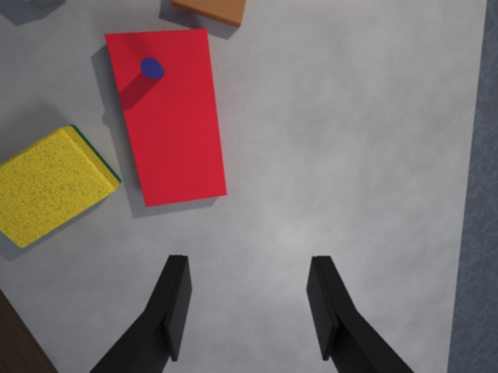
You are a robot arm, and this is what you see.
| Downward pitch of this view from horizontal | 68 deg |
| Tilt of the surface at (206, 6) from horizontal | 1 deg |
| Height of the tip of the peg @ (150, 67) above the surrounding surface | 0.027m |
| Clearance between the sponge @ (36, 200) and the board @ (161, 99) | 0.019m |
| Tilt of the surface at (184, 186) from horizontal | 0 deg |
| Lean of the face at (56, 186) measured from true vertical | 90 deg |
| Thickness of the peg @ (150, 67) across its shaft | 0.012m |
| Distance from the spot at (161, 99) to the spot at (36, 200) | 0.123m |
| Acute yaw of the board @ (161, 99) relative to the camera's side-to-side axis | 85 deg |
